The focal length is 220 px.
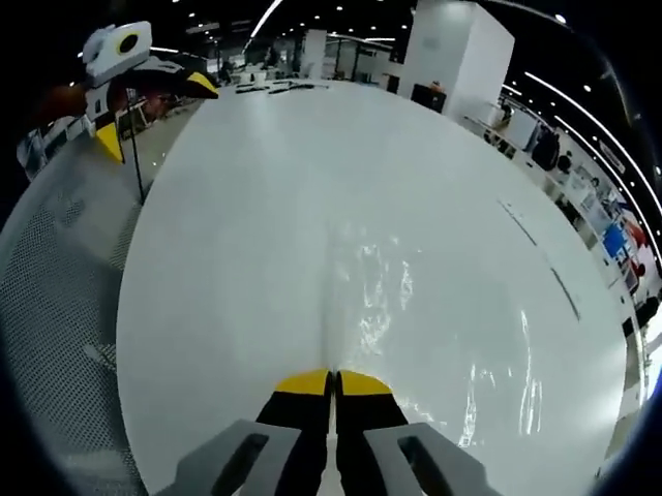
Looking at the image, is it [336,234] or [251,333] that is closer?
[251,333]

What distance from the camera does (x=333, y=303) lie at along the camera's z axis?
0.158 metres

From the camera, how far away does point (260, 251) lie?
177mm

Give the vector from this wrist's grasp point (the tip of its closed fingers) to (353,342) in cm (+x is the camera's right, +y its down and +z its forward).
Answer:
(0.3, -0.3, 1.4)

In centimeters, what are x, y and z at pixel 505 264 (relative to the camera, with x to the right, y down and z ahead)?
(22.2, -0.2, 21.5)

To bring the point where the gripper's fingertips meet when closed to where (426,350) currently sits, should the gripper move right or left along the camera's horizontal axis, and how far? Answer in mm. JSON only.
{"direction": "right", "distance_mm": 59}

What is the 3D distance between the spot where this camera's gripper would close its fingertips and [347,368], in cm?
1.2

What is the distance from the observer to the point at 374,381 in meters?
0.091

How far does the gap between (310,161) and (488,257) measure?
0.267 metres

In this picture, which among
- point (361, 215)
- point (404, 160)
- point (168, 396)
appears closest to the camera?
point (168, 396)

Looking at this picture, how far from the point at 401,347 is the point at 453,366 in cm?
4.8

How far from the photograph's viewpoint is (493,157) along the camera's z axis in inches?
22.29

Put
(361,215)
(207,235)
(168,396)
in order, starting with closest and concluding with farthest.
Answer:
(168,396)
(207,235)
(361,215)

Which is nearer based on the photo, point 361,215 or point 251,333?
point 251,333

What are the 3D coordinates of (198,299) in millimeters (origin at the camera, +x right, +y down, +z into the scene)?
(-102, 26, 143)

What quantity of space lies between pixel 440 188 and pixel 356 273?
0.734ft

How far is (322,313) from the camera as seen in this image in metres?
0.152

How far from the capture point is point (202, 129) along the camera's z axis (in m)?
0.362

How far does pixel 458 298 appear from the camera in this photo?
175 mm

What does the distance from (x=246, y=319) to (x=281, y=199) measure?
5.31 inches

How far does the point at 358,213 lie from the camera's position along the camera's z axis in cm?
22.2

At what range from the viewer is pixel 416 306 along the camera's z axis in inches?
6.50

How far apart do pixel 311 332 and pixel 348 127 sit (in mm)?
435

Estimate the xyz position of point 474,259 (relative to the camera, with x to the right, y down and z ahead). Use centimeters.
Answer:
(16.0, -0.7, 20.8)

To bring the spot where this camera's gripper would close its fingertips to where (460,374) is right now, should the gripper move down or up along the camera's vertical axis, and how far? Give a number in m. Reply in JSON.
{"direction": "down", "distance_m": 0.029}

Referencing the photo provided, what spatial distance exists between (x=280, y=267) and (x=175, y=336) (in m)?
0.101

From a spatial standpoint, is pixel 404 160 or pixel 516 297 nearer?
pixel 516 297
